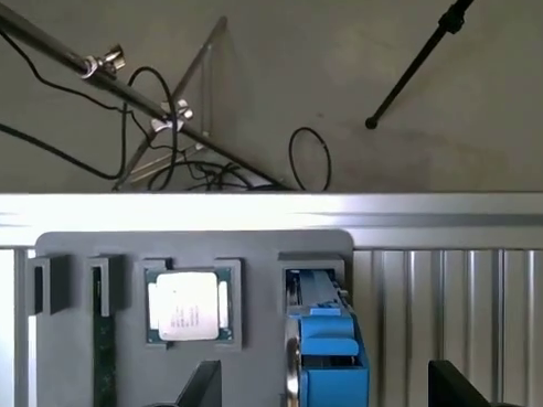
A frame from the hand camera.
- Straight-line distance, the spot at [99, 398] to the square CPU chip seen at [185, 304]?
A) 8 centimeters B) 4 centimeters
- A
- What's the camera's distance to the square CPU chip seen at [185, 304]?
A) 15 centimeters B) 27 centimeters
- B
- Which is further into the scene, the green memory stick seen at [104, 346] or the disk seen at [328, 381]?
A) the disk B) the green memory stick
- B
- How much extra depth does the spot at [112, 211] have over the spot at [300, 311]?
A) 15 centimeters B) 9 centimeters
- A
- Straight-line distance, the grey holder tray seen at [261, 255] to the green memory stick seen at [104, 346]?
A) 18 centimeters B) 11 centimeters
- B
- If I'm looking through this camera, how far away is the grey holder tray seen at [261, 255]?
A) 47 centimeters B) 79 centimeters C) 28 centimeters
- C
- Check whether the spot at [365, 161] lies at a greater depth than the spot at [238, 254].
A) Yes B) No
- A
